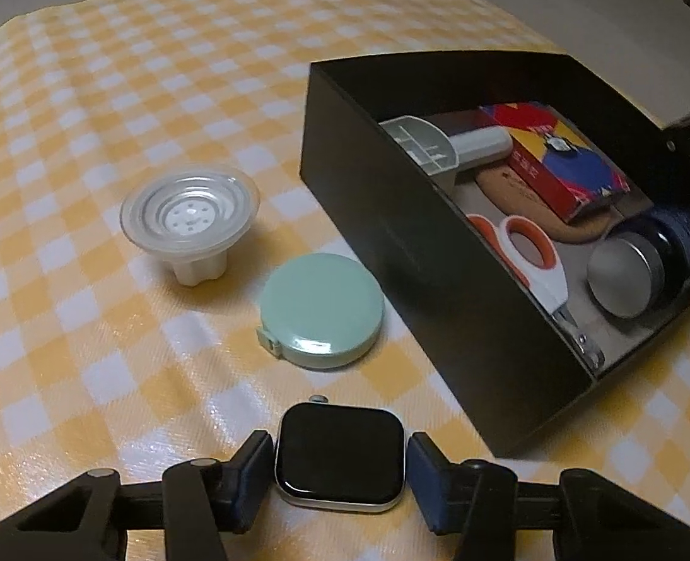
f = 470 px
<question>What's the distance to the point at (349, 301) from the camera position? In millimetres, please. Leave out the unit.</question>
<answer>191</answer>
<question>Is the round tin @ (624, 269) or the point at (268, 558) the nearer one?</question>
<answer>point at (268, 558)</answer>
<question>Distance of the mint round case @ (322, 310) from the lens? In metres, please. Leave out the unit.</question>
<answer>0.188</answer>
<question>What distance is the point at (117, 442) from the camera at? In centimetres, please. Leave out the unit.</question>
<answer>15.0</answer>
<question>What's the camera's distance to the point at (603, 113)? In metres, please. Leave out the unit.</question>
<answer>0.269</answer>
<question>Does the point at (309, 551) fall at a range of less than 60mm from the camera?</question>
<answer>no</answer>
